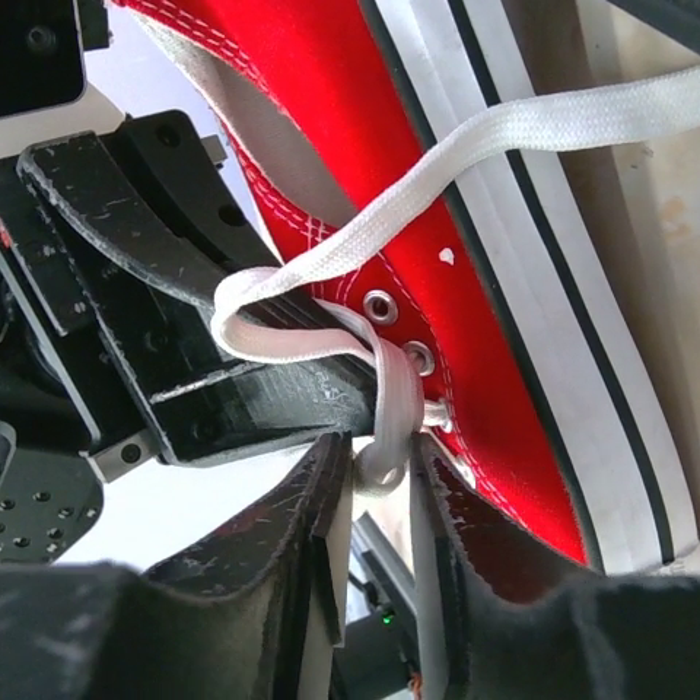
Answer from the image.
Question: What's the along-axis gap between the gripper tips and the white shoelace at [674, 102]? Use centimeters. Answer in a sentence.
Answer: Moving straight along its axis, the tool tip reaches the level of the white shoelace at [674, 102] after 2.9 cm.

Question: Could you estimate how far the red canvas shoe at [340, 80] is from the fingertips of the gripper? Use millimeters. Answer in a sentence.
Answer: The red canvas shoe at [340, 80] is located 79 mm from the end effector's fingertips.

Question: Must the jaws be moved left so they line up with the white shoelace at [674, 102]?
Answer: nope

